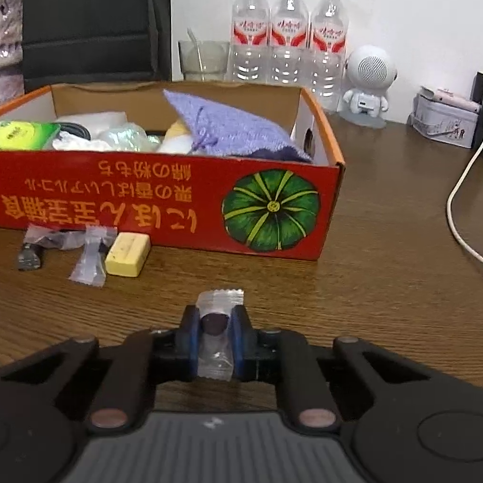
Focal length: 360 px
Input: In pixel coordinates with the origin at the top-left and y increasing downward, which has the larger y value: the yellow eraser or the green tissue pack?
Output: the yellow eraser
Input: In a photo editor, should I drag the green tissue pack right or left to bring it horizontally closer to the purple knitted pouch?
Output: right
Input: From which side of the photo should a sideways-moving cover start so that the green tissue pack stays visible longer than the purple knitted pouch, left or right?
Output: right
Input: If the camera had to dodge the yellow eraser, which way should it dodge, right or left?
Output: right
